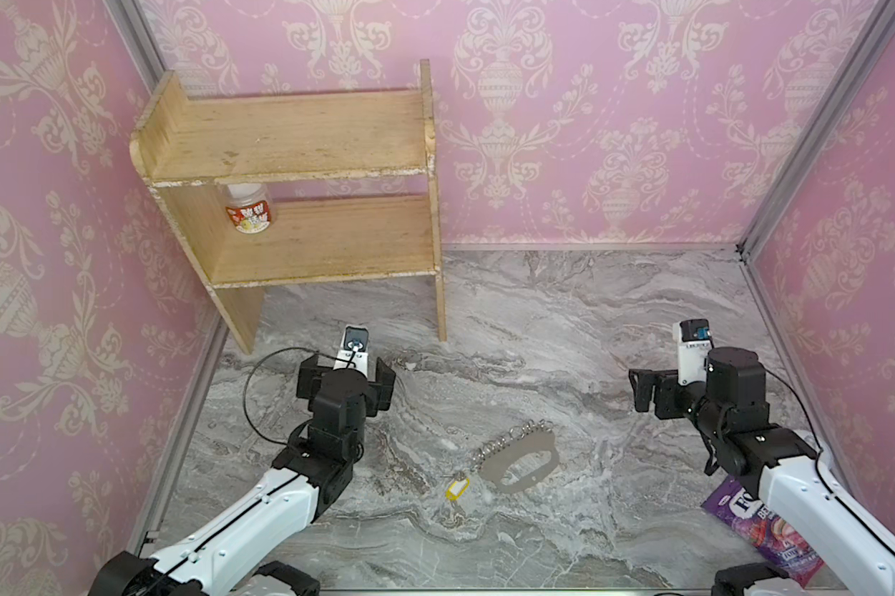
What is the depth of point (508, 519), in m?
0.84
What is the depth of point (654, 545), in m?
0.82
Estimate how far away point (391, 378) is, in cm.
80.5
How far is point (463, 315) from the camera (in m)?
1.11
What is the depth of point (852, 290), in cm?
95.1
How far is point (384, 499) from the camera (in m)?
0.87
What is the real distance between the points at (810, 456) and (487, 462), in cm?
48.2
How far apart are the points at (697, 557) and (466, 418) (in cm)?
42.3
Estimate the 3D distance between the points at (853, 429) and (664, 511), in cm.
39.0
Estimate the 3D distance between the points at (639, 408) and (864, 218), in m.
0.55
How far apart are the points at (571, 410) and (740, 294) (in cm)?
48.8
